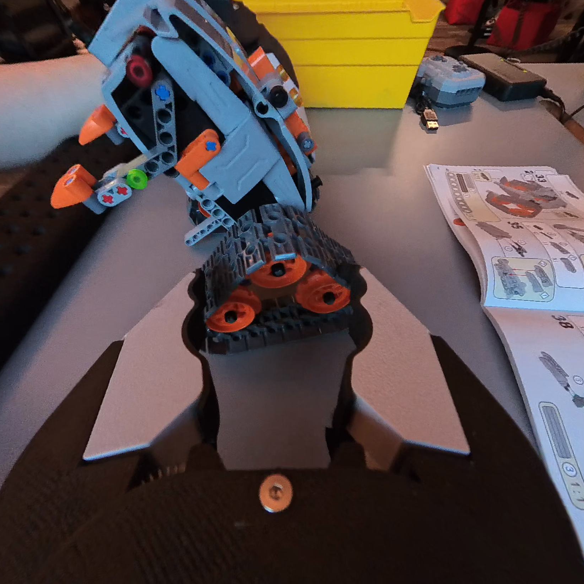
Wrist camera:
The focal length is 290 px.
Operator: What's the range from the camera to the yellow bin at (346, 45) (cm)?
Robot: 34.4
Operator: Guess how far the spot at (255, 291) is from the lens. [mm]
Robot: 177
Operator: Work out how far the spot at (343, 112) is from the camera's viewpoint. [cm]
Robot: 39.9
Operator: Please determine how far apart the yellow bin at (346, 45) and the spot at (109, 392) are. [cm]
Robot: 43.4
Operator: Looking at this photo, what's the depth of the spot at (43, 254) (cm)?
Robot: 21.0
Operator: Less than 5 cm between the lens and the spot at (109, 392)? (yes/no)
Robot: No.
